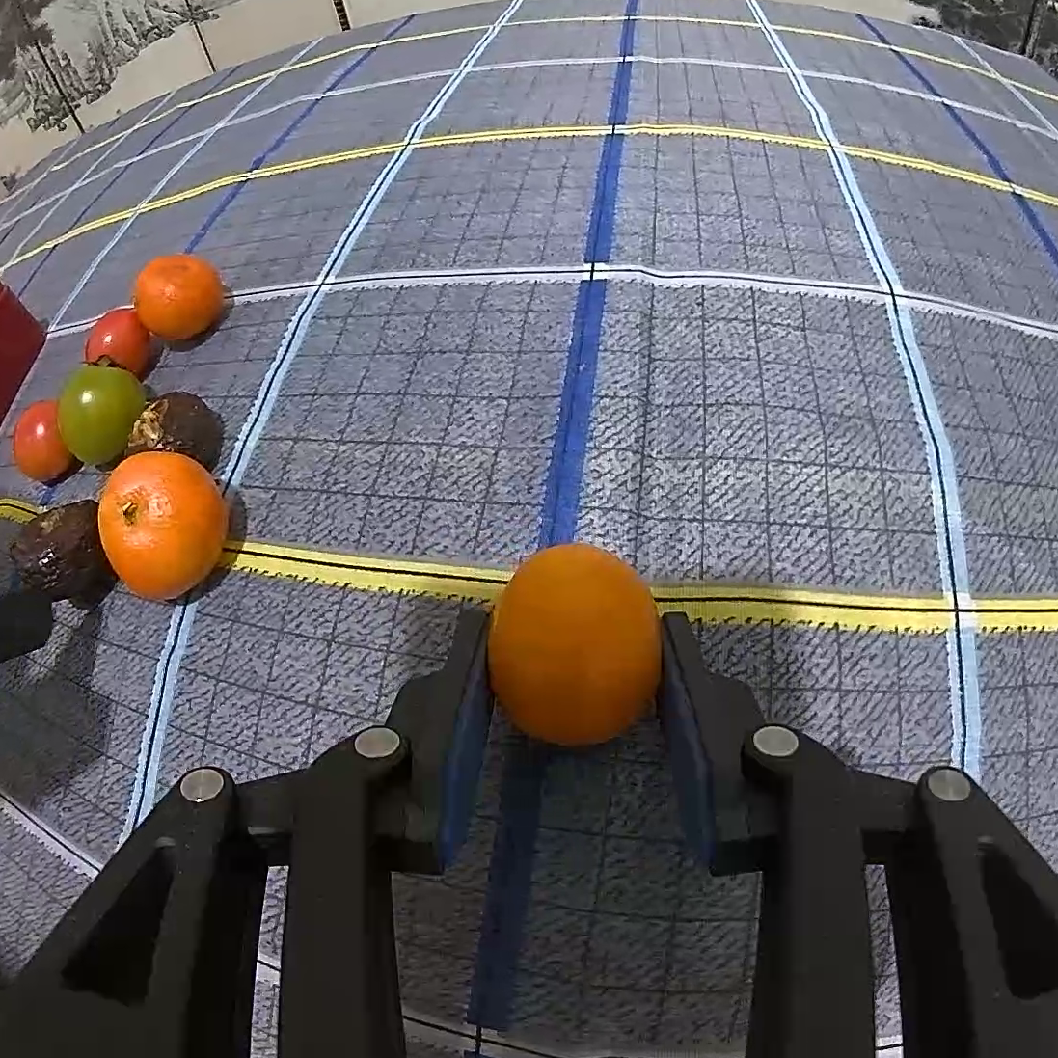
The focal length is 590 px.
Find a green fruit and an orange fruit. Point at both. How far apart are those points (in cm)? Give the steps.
Green fruit: pixel (102, 400), depth ≈ 15.4 cm
Orange fruit: pixel (574, 643), depth ≈ 9.8 cm
Offset across the image ≈ 17.0 cm
Depth offset = 15.4 − 9.8 = 5.6 cm
Total distance = √(offset across the image² + depth offset²) = √(17.0² + 5.6²) = 17.9 cm
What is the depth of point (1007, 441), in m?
0.144
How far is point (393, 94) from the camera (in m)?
0.303
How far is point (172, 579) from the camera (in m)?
0.127
